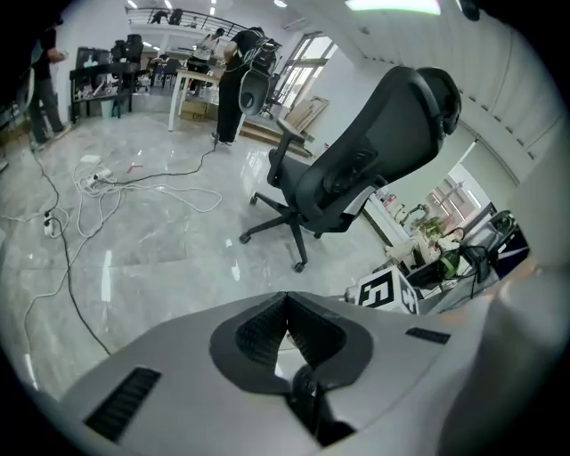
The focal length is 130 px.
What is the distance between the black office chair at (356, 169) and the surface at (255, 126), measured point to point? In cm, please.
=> 264.5 centimeters
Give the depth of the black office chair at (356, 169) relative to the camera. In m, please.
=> 0.491 meters
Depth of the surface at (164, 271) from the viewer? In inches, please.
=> 19.2 inches
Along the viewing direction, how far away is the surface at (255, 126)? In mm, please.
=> 2267 millimeters
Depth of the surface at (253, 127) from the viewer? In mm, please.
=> 2270 millimeters
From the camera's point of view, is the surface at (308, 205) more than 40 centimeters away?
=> yes
